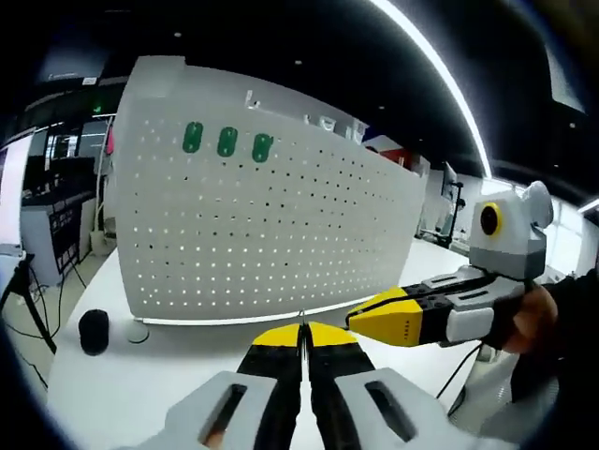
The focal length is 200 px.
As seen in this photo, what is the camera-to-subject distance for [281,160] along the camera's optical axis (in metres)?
0.29

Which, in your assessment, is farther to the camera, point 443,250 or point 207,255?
point 443,250

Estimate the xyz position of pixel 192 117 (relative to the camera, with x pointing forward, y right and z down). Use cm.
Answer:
(21.3, -15.1, -15.7)

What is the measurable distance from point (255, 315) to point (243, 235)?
0.544 feet

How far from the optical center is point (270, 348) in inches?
2.95

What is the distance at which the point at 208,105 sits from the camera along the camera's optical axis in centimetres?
21.7

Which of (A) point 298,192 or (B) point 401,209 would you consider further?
(B) point 401,209

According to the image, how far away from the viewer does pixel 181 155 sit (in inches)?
8.77

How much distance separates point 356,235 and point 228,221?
26.4cm

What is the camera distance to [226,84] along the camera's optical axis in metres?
2.13

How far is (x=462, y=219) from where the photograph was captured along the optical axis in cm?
418.7

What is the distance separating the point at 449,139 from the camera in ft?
9.86

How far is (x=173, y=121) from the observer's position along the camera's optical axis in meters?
0.20

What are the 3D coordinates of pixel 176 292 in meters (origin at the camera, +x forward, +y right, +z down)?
(0.271, -0.207, 0.104)

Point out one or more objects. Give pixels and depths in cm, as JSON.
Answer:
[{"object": "white pegboard mounting plate", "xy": [281, 233], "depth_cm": 33.2}]

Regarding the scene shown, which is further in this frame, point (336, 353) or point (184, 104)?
point (184, 104)

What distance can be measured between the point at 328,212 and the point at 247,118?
21.5 centimetres

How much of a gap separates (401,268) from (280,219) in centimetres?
45.3
